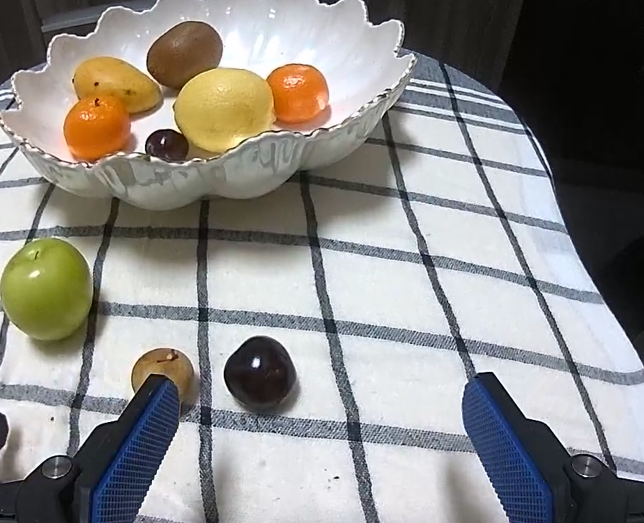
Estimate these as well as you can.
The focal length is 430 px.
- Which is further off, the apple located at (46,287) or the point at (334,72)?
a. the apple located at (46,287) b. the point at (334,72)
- b.
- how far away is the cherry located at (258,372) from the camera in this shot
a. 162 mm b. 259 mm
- a.
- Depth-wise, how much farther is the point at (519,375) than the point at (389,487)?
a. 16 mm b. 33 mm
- b.
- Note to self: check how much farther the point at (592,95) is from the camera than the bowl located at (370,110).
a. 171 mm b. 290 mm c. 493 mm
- b.
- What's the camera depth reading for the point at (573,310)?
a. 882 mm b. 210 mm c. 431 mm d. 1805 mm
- b.
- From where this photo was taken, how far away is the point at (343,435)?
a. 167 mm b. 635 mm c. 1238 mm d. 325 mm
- a.
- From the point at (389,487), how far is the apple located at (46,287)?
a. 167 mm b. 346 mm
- a.
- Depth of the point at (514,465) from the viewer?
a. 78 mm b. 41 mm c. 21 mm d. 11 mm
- a.
